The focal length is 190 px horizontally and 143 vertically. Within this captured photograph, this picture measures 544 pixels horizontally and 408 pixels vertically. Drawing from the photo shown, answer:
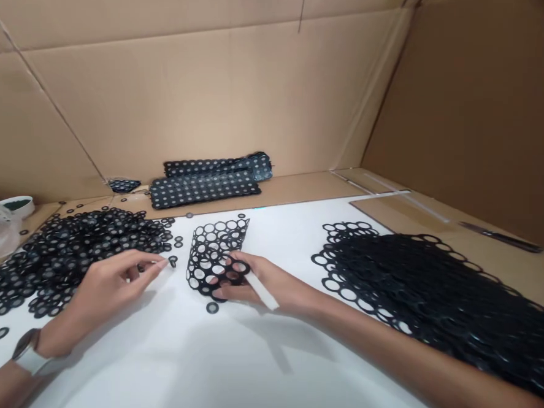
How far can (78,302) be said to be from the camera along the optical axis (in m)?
0.180

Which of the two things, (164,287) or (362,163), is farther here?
(362,163)

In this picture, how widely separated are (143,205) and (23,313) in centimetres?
35.9

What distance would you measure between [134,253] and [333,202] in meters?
0.496

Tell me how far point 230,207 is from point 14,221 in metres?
0.537

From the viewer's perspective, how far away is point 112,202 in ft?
1.536

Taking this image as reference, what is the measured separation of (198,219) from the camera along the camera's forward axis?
0.456 meters

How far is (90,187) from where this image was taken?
0.450m

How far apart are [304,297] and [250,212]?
0.927ft

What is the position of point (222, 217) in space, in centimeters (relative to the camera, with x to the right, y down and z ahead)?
(-12.1, 4.6, 47.3)

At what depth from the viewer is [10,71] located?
0.215 meters

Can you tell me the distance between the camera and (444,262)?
42.5 cm

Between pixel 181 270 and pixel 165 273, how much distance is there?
2.9 centimetres

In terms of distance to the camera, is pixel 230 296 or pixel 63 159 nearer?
pixel 230 296

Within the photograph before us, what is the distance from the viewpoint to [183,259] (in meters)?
0.349

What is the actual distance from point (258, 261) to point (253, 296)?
5.9 centimetres

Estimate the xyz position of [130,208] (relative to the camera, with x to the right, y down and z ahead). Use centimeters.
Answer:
(-38.9, 1.7, 45.5)

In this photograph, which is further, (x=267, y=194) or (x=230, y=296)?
(x=267, y=194)

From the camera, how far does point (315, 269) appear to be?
1.269ft

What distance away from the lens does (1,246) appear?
25.8 centimetres

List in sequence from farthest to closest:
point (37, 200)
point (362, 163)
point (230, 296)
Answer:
point (362, 163)
point (37, 200)
point (230, 296)

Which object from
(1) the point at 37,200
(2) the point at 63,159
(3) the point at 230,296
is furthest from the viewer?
(1) the point at 37,200

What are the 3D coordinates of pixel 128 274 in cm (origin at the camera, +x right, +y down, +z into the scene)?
(-22.1, 15.1, 25.6)
